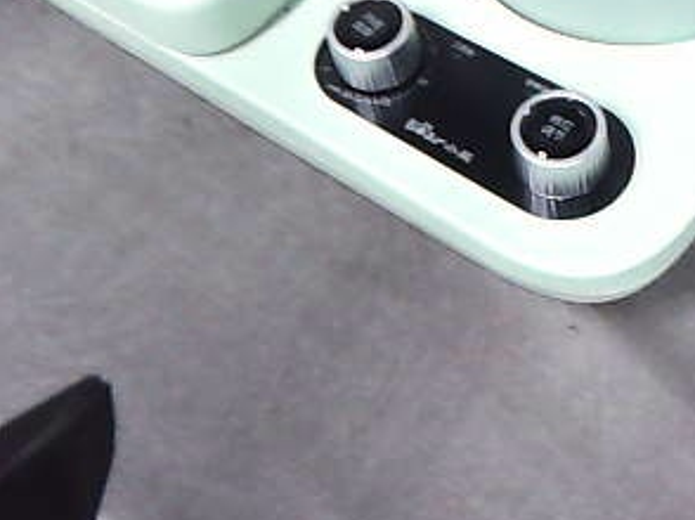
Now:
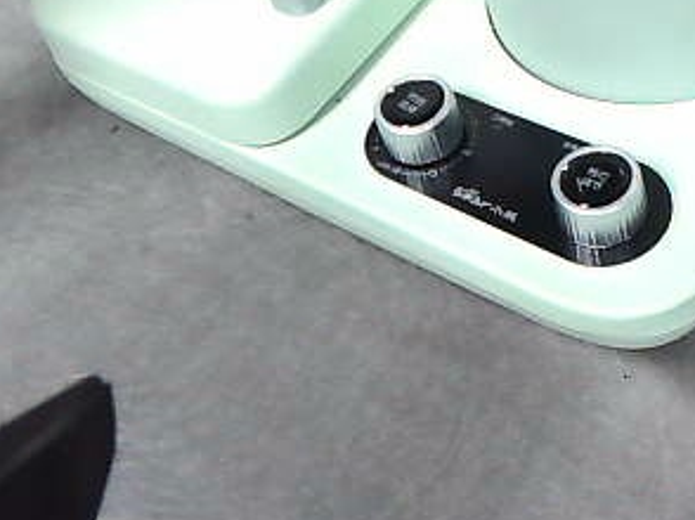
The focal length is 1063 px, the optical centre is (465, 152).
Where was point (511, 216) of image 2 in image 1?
[467, 156]
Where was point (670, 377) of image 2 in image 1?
[615, 331]
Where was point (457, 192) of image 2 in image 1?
[410, 125]
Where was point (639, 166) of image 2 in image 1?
[604, 115]
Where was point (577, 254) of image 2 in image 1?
[533, 204]
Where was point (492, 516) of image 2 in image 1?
[425, 461]
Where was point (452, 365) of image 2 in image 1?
[393, 300]
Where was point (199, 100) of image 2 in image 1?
[135, 1]
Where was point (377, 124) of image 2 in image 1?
[328, 42]
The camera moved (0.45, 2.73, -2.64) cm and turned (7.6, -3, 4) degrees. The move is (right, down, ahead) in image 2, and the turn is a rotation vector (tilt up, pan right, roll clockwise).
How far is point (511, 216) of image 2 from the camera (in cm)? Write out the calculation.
Same point in image 1: (467, 156)
Lens distortion: small
Corrected for the turn = (467, 156) rotated by (-7.6, 3, -4) degrees = (528, 296)
Disparity in y = 296 - 216 = 80 px
Pixels from centre = 296 - 152 = 144 px
Depth = (focal length × move down - pixels from centre × move ahead) / disparity = (1063 × 2.73 - 144 × (-2.64)) / 80 = (2901.99 - (-380.16)) / 80 = 3282.15 / 80 = 41.0 cm
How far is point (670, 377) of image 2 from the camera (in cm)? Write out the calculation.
Same point in image 1: (615, 331)
Lens distortion: small
Corrected for the turn = (615, 331) rotated by (-7.6, 3, -4) degrees = (696, 469)
Disparity in y = 469 - 377 = 92 px
Pixels from centre = 469 - 152 = 317 px
Depth = (focal length × move down - pixels from centre × move ahead) / disparity = (1063 × 2.73 - 317 × (-2.64)) / 92 = (2901.99 - (-836.88)) / 92 = 3738.87 / 92 = 40.6 cm
